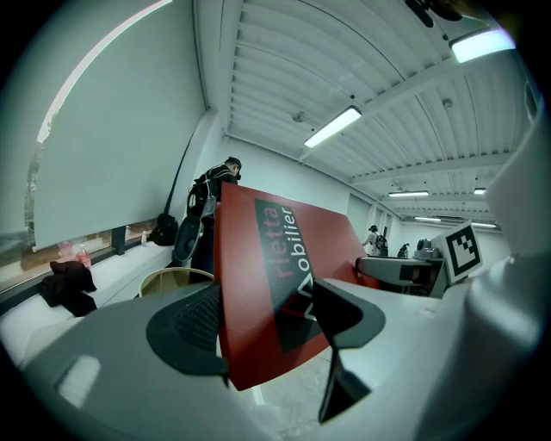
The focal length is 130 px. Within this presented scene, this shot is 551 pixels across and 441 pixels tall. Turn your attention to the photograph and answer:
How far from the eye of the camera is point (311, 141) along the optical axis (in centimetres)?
207.3

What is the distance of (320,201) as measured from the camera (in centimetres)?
365.8

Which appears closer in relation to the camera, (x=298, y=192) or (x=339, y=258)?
(x=339, y=258)

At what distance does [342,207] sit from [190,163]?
4.203 metres

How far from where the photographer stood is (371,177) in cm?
300.0

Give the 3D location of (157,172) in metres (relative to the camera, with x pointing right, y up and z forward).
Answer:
(-1.306, 0.514, 1.159)

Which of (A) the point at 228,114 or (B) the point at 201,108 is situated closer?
(B) the point at 201,108

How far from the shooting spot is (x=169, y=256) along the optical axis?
145.4cm

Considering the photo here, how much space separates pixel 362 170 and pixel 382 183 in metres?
1.018

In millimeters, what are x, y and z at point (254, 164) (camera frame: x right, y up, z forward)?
(-436, 1293, 3043)

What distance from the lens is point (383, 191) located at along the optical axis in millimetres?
3791

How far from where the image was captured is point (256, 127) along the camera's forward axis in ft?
8.371

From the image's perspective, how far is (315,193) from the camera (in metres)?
3.598

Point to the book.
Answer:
(274, 283)

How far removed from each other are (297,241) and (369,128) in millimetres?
2707

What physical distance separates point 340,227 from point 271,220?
98 mm

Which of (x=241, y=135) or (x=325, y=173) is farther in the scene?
(x=325, y=173)

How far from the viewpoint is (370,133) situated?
172.2cm
